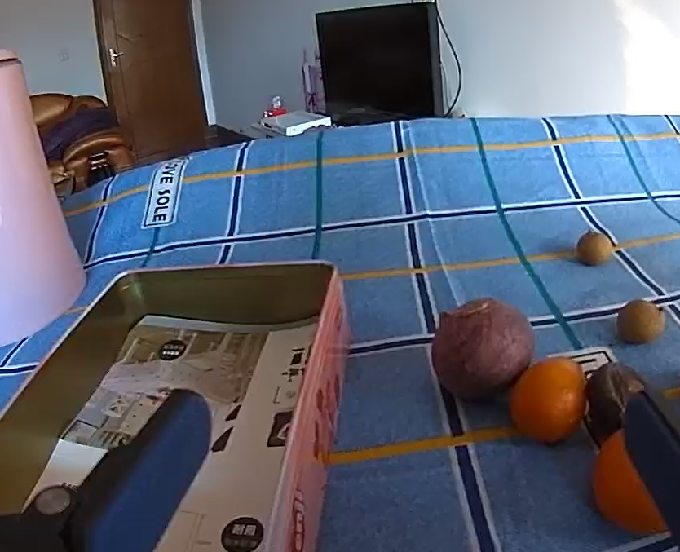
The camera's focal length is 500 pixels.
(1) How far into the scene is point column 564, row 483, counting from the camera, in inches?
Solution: 7.0 inches
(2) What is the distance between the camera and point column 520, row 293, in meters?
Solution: 0.306 meters
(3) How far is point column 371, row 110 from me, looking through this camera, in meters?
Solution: 1.946 meters
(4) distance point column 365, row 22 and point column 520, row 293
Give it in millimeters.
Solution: 1747 millimeters
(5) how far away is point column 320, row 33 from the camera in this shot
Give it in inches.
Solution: 80.1 inches
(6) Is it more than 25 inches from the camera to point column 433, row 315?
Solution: no
